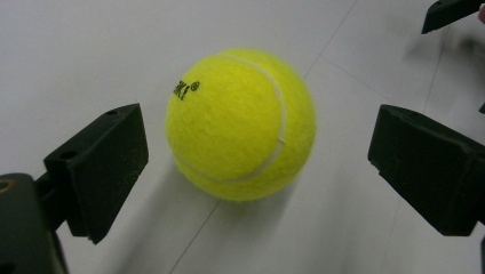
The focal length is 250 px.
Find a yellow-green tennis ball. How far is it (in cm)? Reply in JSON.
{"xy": [239, 123], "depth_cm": 8.2}
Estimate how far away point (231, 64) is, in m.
0.089
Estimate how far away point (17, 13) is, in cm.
15.5
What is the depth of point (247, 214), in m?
0.130
